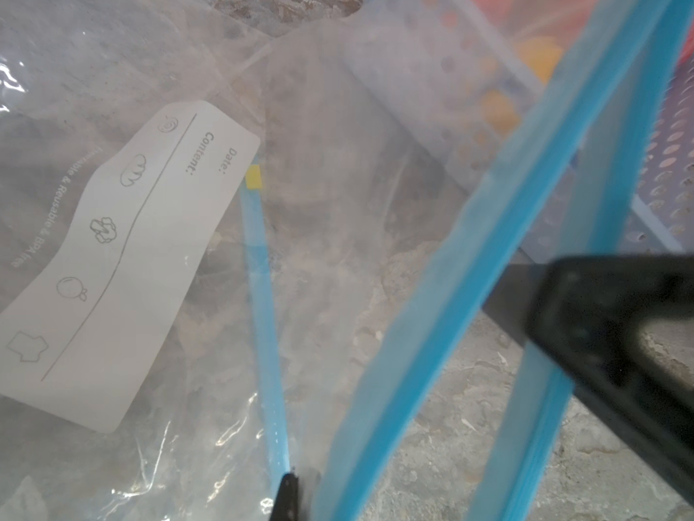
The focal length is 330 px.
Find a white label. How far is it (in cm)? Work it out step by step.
Position in the image: (65, 352)
Opposite edges: (32, 405), (202, 101)
Size in pixels = √((202 - 32)² + (405 - 101)²) = 348 px
Actual size ≈ 17.1 cm
Distance = focal length × actual size / size in pixels = 330 × 17.1 / 348 = 16.2 cm
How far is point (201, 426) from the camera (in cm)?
17.0
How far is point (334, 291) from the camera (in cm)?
20.3
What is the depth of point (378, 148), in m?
0.23
